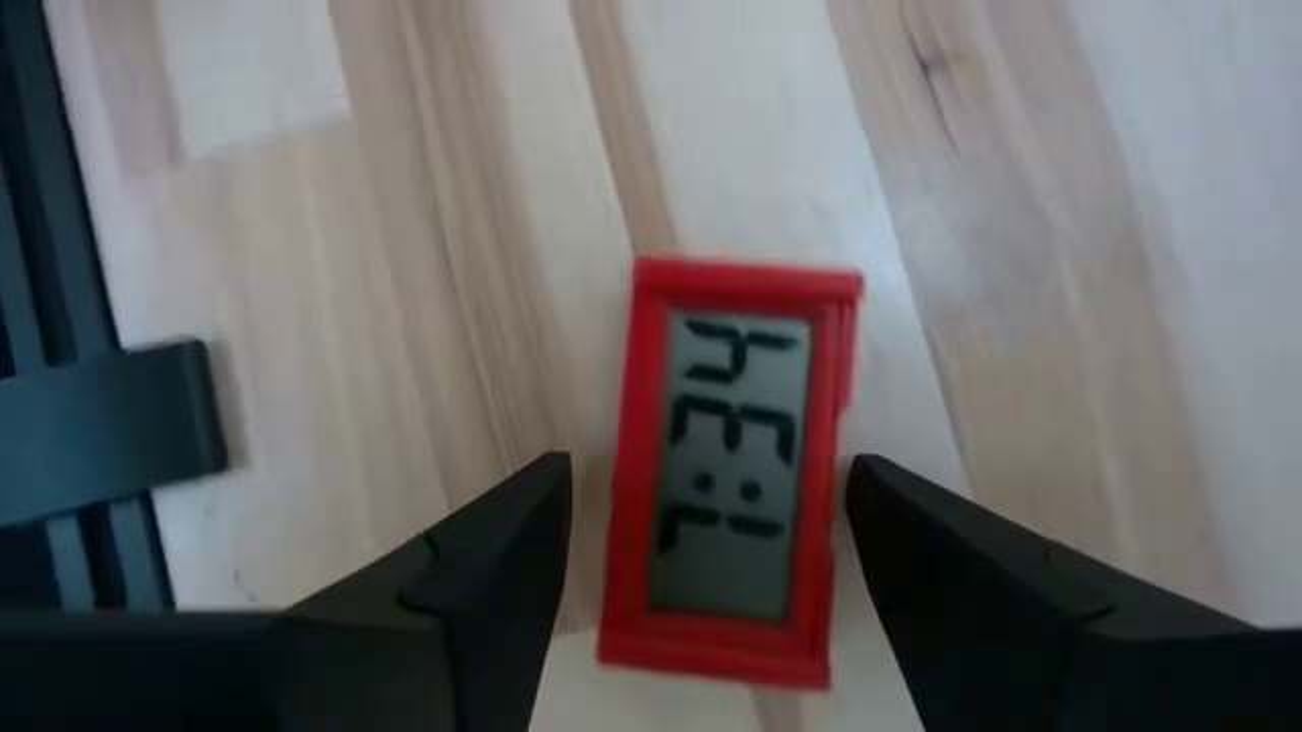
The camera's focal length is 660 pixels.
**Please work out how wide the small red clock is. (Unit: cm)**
3.3 cm or so.

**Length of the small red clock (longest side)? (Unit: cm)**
around 6.1 cm

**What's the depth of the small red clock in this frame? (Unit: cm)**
It's roughly 9.9 cm from the lens.

